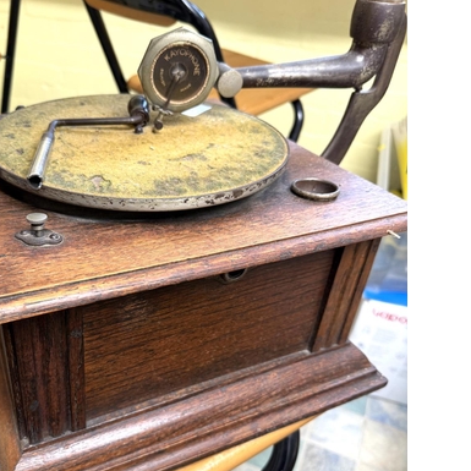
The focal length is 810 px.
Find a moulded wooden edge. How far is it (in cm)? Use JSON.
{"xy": [155, 433], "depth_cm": 66.5}
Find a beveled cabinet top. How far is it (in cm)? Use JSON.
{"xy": [130, 236], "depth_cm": 61.7}
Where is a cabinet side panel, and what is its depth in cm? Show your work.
Position in the image: (198, 332)
Endpoints: (86, 371), (328, 283)
Apparent size = sqrt((328 - 86)^2 + (371 - 283)^2) = 258 px
Real size ≈ 21.3 cm
Distance = focal length * real size / apparent size = 810 * 21.3 / 258 = 66.9 cm
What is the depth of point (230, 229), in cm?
63.4
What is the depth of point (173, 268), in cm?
58.5
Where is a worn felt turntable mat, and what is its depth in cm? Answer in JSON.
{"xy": [137, 158], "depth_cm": 67.0}
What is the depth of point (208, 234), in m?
0.625
